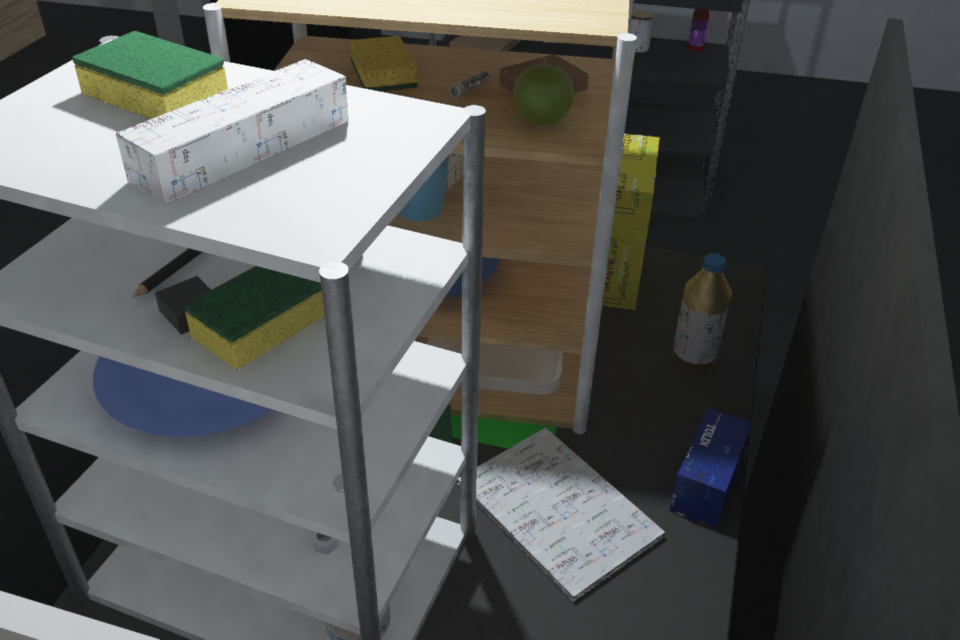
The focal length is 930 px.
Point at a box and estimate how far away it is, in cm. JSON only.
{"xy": [710, 467], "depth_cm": 115.4}
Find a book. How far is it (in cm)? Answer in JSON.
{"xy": [562, 513], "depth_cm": 116.8}
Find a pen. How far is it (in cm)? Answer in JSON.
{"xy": [166, 271], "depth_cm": 82.7}
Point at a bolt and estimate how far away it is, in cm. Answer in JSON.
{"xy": [467, 84], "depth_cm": 113.9}
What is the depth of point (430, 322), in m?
1.24
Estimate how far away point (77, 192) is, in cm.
68.0
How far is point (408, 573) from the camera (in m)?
1.09
